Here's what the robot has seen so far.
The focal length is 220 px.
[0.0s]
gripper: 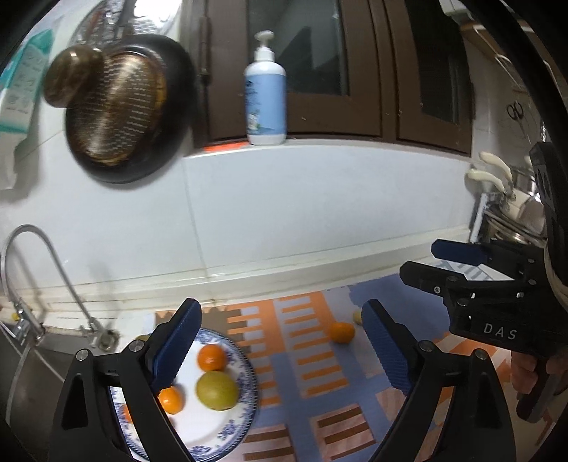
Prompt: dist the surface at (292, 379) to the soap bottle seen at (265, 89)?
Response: 39.0 cm

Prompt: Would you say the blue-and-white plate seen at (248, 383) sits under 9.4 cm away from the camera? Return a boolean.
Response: False

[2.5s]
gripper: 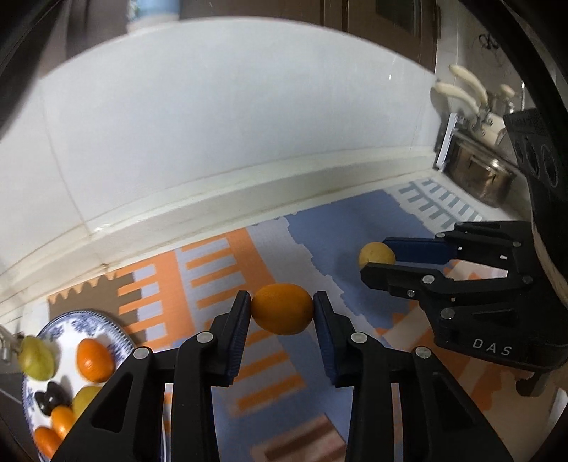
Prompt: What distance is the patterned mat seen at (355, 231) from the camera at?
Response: 26.2 cm

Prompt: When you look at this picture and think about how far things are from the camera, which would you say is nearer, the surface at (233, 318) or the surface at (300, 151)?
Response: The surface at (233, 318)

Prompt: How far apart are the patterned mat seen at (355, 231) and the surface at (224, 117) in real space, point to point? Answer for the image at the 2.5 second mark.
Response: 20.4 cm

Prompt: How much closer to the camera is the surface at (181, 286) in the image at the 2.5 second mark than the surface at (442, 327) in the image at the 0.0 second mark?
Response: 7.1 cm

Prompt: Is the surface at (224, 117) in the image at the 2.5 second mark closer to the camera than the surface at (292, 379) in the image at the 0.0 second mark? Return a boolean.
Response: True

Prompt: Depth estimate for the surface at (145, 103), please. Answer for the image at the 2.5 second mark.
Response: 14.9 cm

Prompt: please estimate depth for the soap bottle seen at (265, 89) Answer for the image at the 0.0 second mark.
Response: 25.3 cm

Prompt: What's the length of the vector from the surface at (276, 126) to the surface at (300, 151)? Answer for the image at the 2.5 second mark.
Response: 5.3 cm

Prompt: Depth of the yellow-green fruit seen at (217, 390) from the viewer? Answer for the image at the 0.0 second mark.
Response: 18.4 cm

